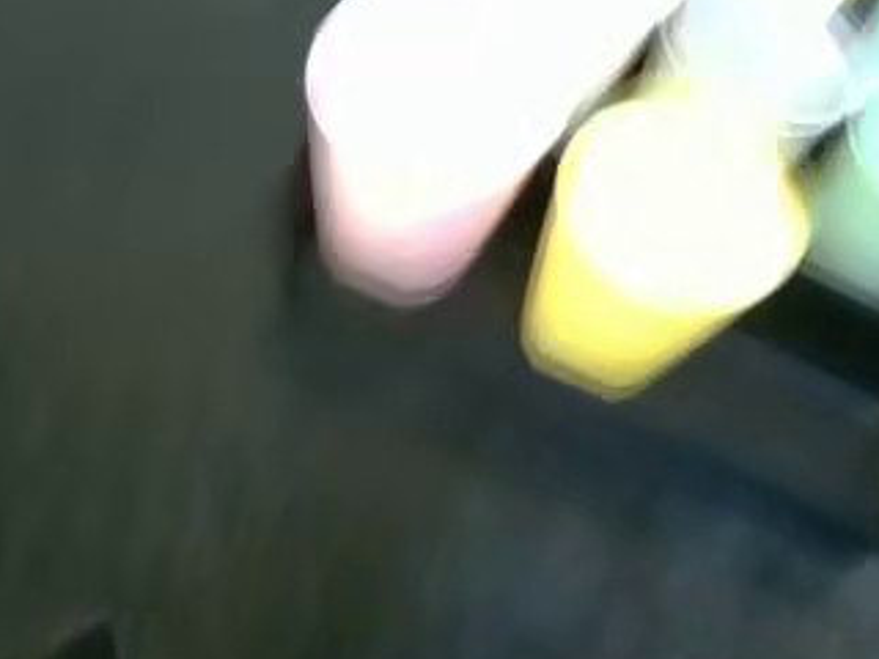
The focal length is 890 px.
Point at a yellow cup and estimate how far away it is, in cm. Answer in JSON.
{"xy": [674, 226], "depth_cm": 28.8}
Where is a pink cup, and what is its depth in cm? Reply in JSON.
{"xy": [432, 124], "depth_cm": 29.0}
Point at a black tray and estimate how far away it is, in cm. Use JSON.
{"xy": [822, 366], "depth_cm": 37.1}
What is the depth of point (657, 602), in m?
0.315
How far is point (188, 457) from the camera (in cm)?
29.4
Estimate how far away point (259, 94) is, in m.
0.374
